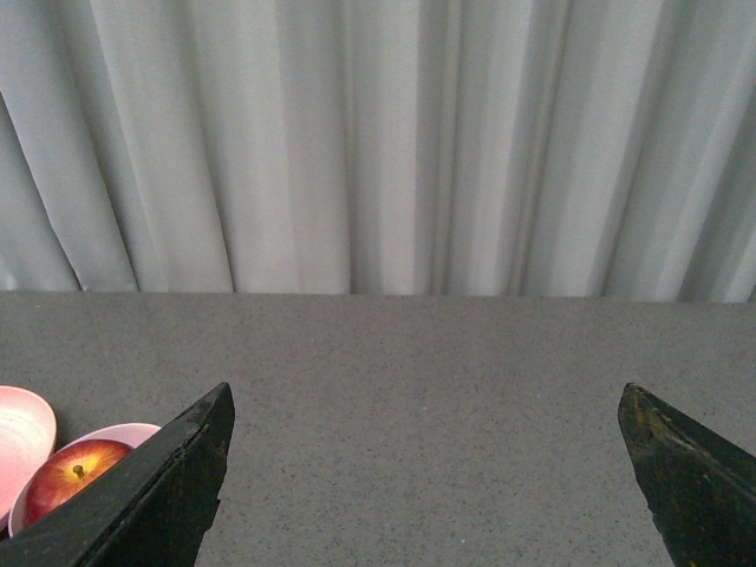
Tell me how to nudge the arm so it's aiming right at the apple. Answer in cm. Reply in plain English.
Jog 24.1 centimetres left and 22.4 centimetres down.
